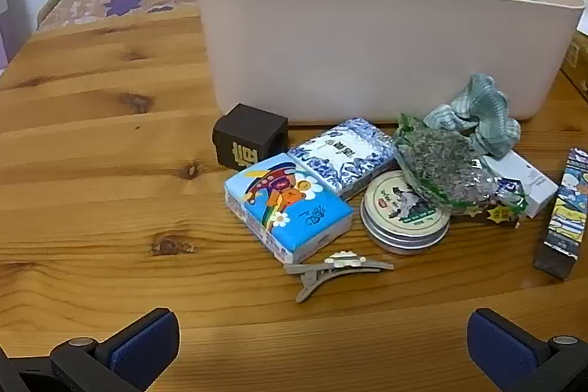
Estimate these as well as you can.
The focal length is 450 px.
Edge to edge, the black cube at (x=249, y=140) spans 2.0 inches.
